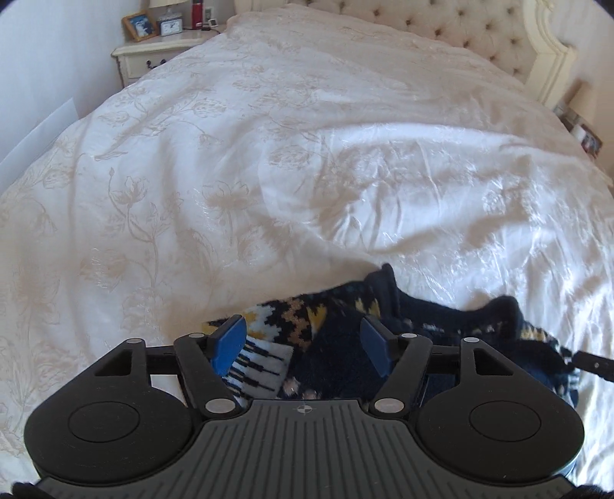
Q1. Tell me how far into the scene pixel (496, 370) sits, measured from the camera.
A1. 71 mm

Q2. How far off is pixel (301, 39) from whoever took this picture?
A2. 708 mm

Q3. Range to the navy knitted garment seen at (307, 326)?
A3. 220 mm

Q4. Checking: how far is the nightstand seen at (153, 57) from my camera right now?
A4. 1014 mm

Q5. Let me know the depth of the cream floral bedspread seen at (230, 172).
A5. 317 mm

